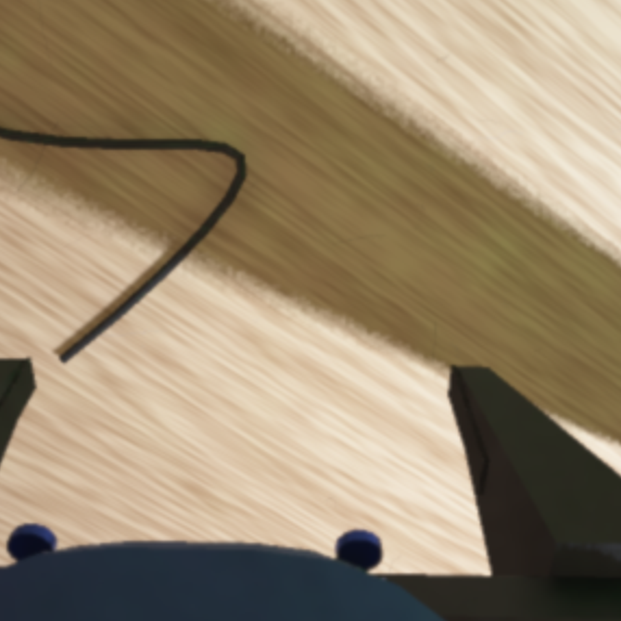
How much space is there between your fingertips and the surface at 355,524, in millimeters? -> 266
